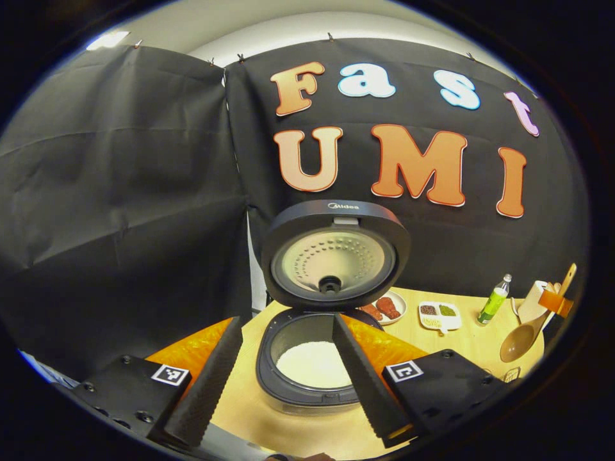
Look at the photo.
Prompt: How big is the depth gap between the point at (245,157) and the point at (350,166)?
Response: 25.6 cm

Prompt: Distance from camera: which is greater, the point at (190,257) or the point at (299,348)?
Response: the point at (190,257)

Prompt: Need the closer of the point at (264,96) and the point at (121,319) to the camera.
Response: the point at (121,319)

